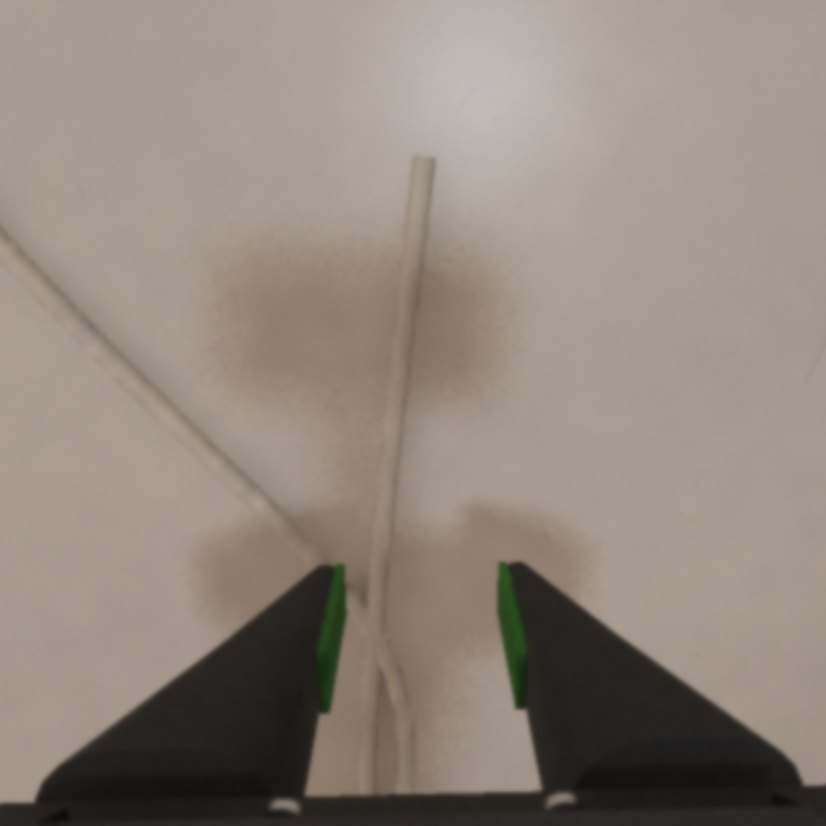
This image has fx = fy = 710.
**Question:** If the end effector should aim straight at the point at (13, 728), what in-plane move is needed? A rough figure will do. Don't use digits.
**Answer:** Left one hundred forty-seven millimetres, down ninety-nine millimetres.

**Question:** quick check: the point at (461, 545) left or right of the tool tip
**Answer:** Right.

**Question:** What left/right and up/down correction puts the point at (368, 317) dead ahead of the jaws? A rough figure will do. Don't use digits.
**Answer:** Left fifteen millimetres, up fifty millimetres.

**Question:** How far must the end effector move forward until its tips are level with the point at (461, 545)? A rough figure will do. Don't use digits.
**Answer:** Seventy millimetres.

**Question:** What is the forward (approach-axis) distance from the jaw tips to the point at (368, 317)? A rough figure will do. Don't use digits.
**Answer:** Seventy millimetres.

**Question:** Give the along-axis distance from the fingertip plane to the point at (13, 728). A rough figure will do. Don't use digits.
**Answer:** Seventy-three millimetres.

